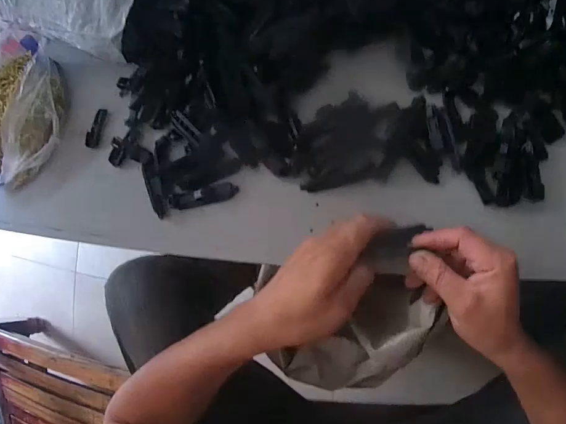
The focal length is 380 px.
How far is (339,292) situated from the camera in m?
0.290

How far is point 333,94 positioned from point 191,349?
11.45 inches

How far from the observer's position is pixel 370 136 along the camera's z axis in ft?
1.240

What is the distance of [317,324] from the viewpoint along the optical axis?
0.288 metres

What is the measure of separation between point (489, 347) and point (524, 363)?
50 mm

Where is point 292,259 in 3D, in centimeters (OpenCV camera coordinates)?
(0.7, 4.0, 31.8)

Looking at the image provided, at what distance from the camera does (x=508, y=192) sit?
34.2 cm

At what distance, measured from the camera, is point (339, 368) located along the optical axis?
498 mm

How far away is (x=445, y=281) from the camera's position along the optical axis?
0.931 feet

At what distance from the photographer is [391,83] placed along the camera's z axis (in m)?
0.377

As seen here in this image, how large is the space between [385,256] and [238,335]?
5.77 inches

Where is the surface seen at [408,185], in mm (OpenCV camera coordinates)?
(126, -27, 369)

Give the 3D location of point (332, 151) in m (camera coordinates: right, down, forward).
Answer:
(0.050, -0.062, 0.382)

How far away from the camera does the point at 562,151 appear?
1.141 feet

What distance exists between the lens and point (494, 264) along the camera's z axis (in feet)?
0.873
